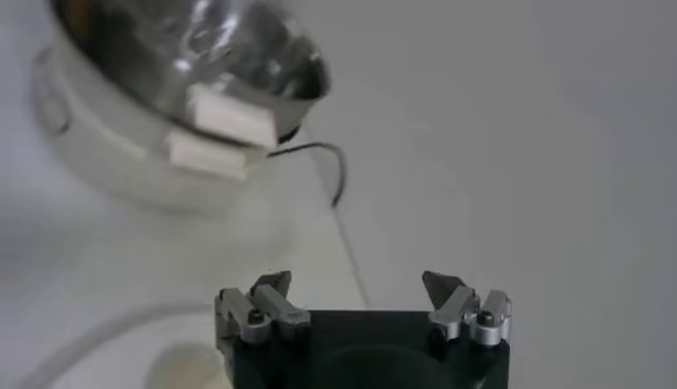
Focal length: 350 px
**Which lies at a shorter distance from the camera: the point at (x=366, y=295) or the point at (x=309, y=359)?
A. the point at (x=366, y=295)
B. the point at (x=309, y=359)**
B

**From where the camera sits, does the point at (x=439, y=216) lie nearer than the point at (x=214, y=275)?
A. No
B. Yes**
A

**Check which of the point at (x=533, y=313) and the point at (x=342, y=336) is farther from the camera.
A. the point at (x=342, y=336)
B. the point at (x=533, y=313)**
B

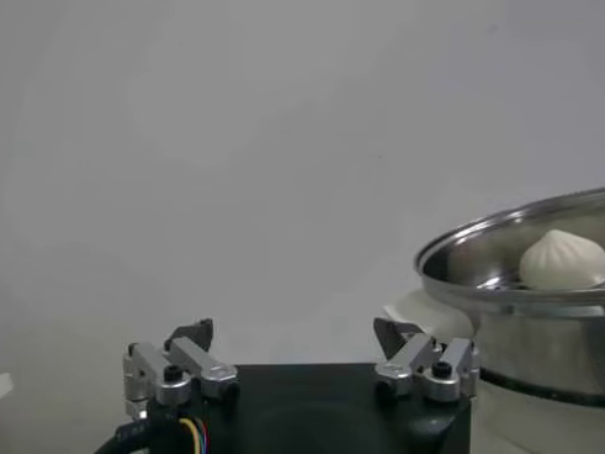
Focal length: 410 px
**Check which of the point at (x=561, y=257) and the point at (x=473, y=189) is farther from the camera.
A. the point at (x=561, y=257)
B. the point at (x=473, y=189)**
B

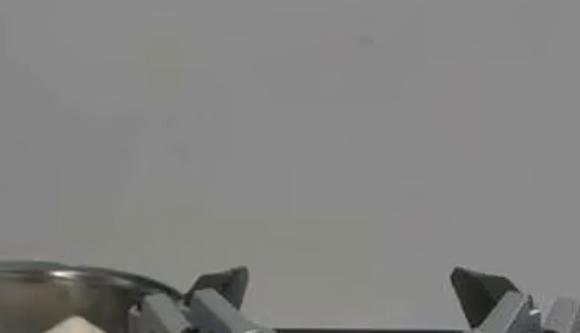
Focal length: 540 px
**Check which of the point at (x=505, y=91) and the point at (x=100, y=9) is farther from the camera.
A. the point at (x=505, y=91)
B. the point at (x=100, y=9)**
B

